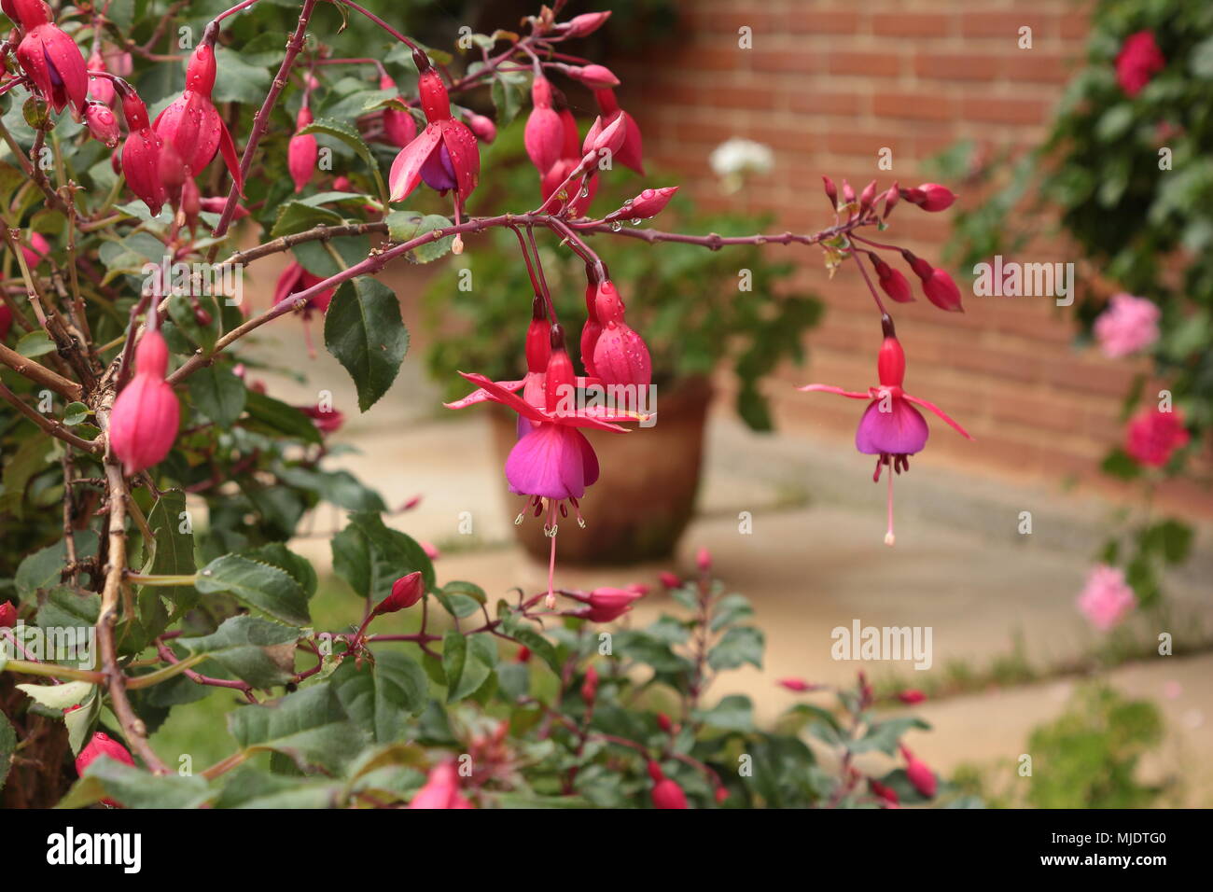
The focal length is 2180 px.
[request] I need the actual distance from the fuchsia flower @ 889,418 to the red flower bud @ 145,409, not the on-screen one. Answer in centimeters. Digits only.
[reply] 24.3
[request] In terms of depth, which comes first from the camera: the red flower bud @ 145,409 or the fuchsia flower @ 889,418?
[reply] red flower bud
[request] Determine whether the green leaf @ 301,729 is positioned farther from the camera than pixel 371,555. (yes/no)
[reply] No.
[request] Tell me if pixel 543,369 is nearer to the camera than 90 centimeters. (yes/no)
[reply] Yes.
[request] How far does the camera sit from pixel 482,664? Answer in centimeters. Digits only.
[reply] 74.7
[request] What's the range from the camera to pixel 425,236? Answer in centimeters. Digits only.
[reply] 62.4
